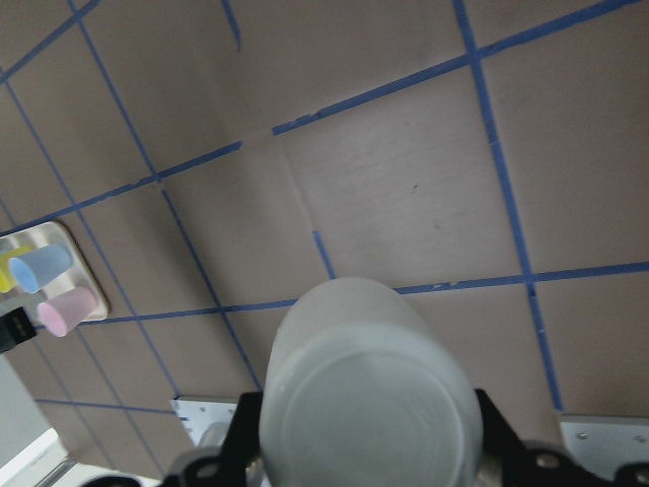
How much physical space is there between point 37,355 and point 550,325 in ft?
4.120

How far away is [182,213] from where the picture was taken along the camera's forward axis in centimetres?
72.7

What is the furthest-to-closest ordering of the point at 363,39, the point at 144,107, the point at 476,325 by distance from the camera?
the point at 144,107 → the point at 476,325 → the point at 363,39

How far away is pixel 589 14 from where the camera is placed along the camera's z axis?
38.8 centimetres

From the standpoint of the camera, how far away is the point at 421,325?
5.68 inches

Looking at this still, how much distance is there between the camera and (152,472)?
1216 millimetres

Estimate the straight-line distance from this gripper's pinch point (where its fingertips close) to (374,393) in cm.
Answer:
3.3

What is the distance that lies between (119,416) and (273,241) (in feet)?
2.585

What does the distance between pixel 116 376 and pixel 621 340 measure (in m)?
1.003

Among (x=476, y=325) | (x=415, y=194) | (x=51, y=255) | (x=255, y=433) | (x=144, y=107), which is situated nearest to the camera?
(x=255, y=433)

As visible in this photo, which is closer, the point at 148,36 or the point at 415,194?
the point at 415,194

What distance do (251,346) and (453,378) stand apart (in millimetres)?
696

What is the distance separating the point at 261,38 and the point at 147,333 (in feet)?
2.080

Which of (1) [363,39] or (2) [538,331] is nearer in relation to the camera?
(1) [363,39]

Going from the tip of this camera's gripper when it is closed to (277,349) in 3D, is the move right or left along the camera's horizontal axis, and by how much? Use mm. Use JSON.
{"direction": "left", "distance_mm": 28}

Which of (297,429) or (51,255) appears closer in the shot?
(297,429)

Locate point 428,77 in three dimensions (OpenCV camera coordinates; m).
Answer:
(0.101, -0.165, 0.470)

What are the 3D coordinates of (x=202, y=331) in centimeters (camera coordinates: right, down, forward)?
(-22.2, 15.6, 84.2)

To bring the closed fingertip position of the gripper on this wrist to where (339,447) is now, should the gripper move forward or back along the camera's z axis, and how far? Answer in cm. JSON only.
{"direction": "back", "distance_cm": 2.8}

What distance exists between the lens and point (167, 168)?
2.290 feet

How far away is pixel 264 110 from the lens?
0.575 m

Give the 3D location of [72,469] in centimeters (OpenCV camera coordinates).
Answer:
(-80.4, 71.4, 148.3)

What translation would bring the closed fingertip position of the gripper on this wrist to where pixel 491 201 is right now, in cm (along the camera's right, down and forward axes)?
(16.2, -10.2, 33.7)

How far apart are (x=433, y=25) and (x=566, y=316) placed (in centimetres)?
33.5

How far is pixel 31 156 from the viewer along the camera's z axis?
845 mm

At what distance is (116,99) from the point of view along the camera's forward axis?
2.245 feet

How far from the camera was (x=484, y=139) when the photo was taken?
1.550ft
